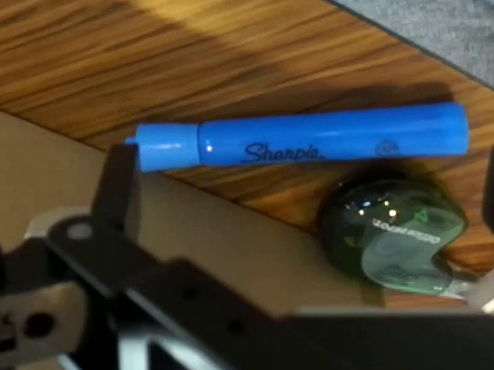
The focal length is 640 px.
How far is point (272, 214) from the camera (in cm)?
26.5
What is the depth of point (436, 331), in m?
0.09
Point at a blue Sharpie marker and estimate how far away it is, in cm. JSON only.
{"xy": [420, 130], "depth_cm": 22.0}
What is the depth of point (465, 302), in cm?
27.9
